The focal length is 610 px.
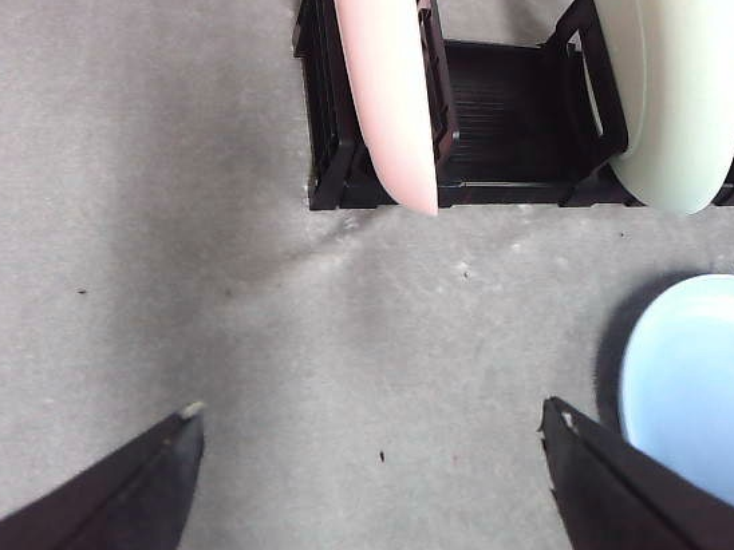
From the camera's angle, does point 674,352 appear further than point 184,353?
Yes

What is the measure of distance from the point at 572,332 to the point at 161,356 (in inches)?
9.73

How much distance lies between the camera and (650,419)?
376 mm

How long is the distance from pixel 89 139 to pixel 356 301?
175mm

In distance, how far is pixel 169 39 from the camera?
0.373 metres

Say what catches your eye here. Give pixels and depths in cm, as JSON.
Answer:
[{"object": "pink plate", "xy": [383, 72], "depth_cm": 23.0}, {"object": "pale green plate", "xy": [671, 72], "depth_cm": 27.5}, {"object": "light blue plate", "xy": [719, 379], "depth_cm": 39.7}, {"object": "black dish rack", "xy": [512, 101], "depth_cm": 42.1}]

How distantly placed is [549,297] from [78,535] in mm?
346

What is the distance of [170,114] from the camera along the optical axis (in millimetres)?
359

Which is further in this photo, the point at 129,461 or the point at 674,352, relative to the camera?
the point at 674,352

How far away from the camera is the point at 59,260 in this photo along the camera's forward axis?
1.047ft

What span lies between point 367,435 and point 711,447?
0.222 meters

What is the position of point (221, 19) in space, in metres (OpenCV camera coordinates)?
(-0.092, -0.162, 0.387)

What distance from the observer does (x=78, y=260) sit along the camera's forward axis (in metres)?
0.321

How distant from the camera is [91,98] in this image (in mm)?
349

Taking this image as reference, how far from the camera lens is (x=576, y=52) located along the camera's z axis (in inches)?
15.91

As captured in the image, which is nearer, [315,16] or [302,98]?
[315,16]

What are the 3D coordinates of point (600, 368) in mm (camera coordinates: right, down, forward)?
(148, 59, 385)

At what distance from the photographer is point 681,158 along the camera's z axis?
295mm
